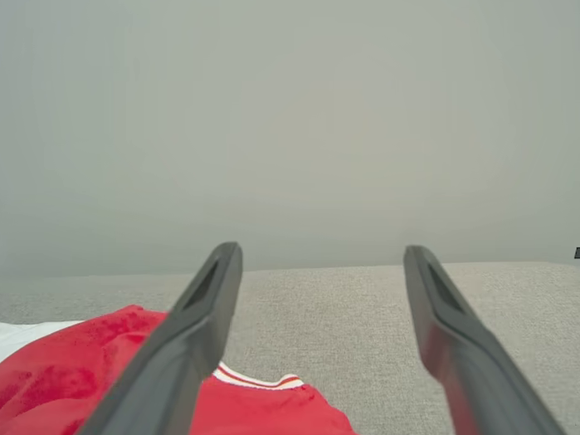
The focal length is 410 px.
How far is pixel (541, 359) located from pixel (465, 318) in centimetres? Round it. Leave out the unit.
29
How far does pixel (140, 147) lie from the point of view of this shot in centimetres? Round it. Leave out the unit.
64
Work out whether pixel (118, 296) or pixel (465, 318) is the more distant one.
pixel (118, 296)
From this vantage point, how far off is pixel (522, 21) in centimetres? Round it. Leave out the unit.
49
Any idea how far pixel (118, 296) is from pixel (522, 21) in centimetres? Round it. Leave out the unit.
58
Is pixel (541, 359) more distant from the camera than 20 centimetres?
yes
